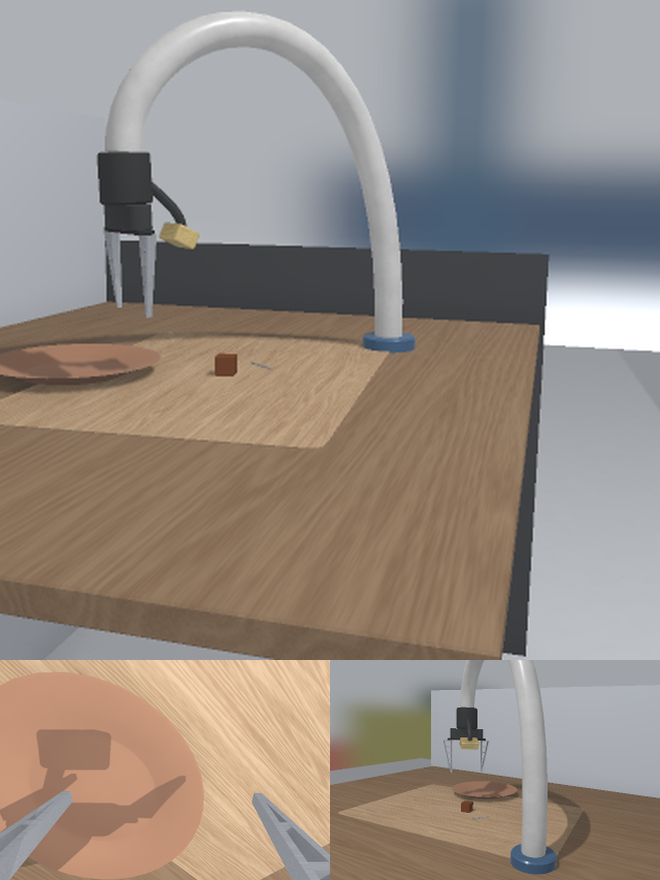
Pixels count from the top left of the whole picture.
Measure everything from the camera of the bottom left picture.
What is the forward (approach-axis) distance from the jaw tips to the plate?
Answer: 3.5 in along the approach axis.
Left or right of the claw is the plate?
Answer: From what I can see, left.
